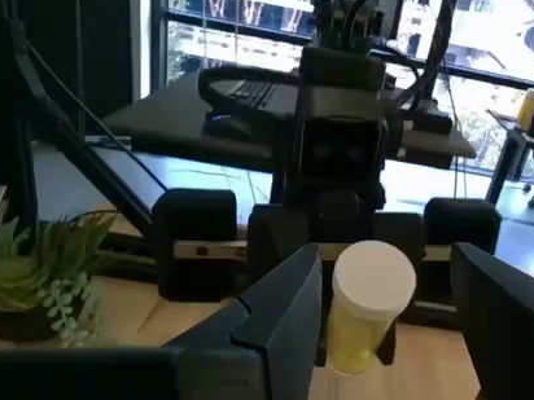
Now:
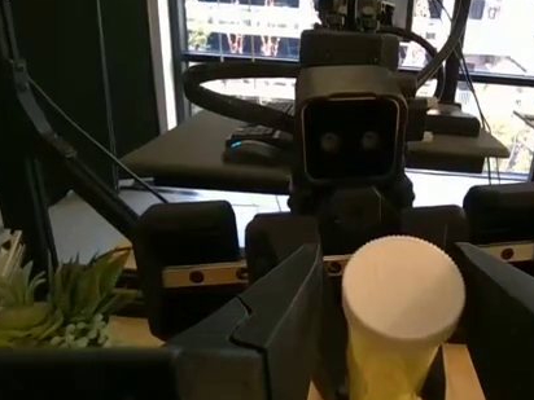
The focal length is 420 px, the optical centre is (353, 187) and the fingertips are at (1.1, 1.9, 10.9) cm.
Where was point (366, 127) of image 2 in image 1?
[352, 141]
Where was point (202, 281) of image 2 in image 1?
[206, 255]
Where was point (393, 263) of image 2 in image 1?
[371, 263]
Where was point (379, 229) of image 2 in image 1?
[356, 226]
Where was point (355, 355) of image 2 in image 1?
[334, 321]
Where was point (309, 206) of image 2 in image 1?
[297, 202]
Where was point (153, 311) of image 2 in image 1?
[163, 276]
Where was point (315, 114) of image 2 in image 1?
[312, 129]
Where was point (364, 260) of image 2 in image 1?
[349, 262]
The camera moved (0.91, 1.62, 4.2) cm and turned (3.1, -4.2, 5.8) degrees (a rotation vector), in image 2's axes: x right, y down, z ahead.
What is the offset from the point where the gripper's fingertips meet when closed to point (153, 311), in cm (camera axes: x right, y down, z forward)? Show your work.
Match in image 1: (163, 276)
Lens distortion: small
Corrected for the turn = (163, 276) rotated by (-3.1, 4.2, -5.8) degrees = (207, 314)
Parallax in x = 207 − 153 = 54 px
Pixels from centre = 207 − 353 = -146 px
Depth = (focal length × move right − pixels from centre × move ahead) / parallax = (420 × 0.91 − (-146) × 4.2) / 54 = (382.2 − (-613.2)) / 54 = 995.4 / 54 = 18.4 cm
Right of the camera = (x − centre x) × depth / focal length = (153 − 353) × 18.4 / 420 = -8.8 cm
Down from the camera = (y − centre y) × depth / focal length = (311 − 187) × 18.4 / 420 = 5.4 cm
Offset = (right, down, depth) − fingertips = (-8.8, 5.4, 18.4) − (1.1, 1.9, 10.9) = (-9.9, 3.5, 7.5) cm
If I closed now, would that point be between the fingertips? no
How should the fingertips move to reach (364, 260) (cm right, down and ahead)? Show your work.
Match in image 1: (349, 262)
Lens distortion: small
Corrected for the turn = (349, 262) rotated by (-3.1, 4.2, -5.8) degrees = (389, 284)
Parallax in x = 389 − 364 = 25 px
Pixels from centre = 389 − 353 = 36 px
Depth = (focal length × move right − pixels from centre × move ahead) / parallax = (420 × 0.91 − 36 × 4.2) / 25 = (382.2 − 151.2) / 25 = 231 / 25 = 9.2 cm
Right of the camera = (x − centre x) × depth / focal length = (364 − 353) × 9.2 / 420 = 0.2 cm
Down from the camera = (y − centre y) × depth / focal length = (260 − 187) × 9.2 / 420 = 1.6 cm
Offset = (right, down, depth) − fingertips = (0.2, 1.6, 9.2) − (1.1, 1.9, 10.9) = (-0.9, -0.3, -1.7) cm
If I closed now, would that point be between the fingertips? yes
